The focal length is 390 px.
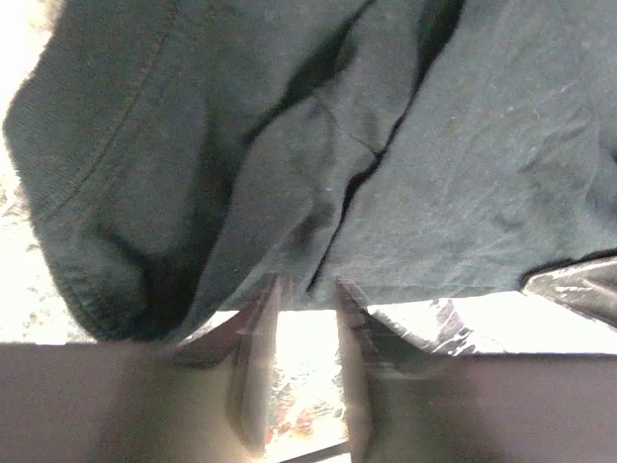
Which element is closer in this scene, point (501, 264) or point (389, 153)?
point (389, 153)

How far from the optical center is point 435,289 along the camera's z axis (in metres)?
0.224

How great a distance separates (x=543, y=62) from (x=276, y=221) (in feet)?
0.377

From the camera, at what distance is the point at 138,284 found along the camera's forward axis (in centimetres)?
13.3

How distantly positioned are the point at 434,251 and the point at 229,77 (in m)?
0.137

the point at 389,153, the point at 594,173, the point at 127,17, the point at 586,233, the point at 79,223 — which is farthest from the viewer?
the point at 586,233

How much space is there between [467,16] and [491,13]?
10mm

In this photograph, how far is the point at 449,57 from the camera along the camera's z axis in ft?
0.390

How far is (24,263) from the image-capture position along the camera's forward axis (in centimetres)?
12.1

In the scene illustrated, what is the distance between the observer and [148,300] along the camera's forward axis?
0.137 metres

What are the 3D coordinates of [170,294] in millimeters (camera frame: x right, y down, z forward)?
(-50, 23, 140)

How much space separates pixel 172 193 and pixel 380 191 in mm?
75

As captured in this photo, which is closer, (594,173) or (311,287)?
(311,287)

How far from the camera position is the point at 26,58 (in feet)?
0.289

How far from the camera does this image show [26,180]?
0.326 feet

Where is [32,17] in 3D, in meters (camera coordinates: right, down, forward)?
(-0.060, -0.047, 0.084)

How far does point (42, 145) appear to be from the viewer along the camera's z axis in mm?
95

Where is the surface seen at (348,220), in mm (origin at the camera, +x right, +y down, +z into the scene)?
(16, -4, 152)

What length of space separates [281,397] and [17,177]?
0.208 meters

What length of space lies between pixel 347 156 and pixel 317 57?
3.2cm

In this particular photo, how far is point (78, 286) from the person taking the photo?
0.121m

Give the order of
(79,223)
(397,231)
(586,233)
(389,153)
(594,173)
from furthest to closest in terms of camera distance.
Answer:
(586,233)
(594,173)
(397,231)
(389,153)
(79,223)
